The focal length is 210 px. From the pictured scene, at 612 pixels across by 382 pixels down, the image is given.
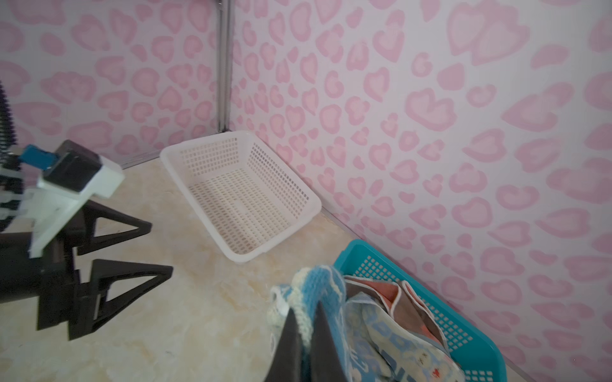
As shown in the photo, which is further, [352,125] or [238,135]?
[238,135]

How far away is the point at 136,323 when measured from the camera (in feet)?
1.229

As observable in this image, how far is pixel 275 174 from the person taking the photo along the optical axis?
624 millimetres

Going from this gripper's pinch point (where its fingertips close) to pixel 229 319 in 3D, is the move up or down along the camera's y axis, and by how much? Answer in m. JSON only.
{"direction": "down", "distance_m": 0.185}

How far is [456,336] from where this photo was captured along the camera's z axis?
1.488 feet

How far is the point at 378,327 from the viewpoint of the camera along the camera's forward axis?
429 mm

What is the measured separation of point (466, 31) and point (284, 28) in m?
0.396

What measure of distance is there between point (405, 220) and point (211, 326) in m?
0.498

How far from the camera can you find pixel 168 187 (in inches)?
22.52

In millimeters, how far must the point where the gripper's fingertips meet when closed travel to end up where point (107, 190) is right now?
219

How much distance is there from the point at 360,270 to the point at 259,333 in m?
0.260

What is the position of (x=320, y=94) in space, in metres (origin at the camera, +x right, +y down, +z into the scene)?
(0.043, -0.237, 0.562)

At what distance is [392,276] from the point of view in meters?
0.486

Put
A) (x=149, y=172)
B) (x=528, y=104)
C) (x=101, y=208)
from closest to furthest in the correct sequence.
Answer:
(x=101, y=208)
(x=528, y=104)
(x=149, y=172)

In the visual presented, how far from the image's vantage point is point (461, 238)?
0.499m

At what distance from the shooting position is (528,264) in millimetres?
441

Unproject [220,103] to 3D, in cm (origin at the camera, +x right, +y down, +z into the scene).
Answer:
(-30.1, -29.4, 77.0)

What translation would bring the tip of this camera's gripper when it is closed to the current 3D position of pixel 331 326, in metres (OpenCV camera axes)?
(0.013, 0.005, 0.000)

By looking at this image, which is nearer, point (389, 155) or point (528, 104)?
point (528, 104)

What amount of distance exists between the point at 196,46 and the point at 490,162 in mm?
780

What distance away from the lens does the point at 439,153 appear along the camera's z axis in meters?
0.457

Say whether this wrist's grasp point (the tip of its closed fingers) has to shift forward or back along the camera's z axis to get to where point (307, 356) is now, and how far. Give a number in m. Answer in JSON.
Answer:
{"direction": "back", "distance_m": 0.026}

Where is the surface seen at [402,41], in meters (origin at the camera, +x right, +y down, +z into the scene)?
(0.192, -0.274, 0.418)

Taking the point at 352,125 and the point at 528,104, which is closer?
the point at 528,104

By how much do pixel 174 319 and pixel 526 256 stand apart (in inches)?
27.66

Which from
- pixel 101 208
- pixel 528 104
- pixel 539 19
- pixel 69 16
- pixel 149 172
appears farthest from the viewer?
pixel 149 172

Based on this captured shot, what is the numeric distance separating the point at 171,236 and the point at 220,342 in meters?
0.243
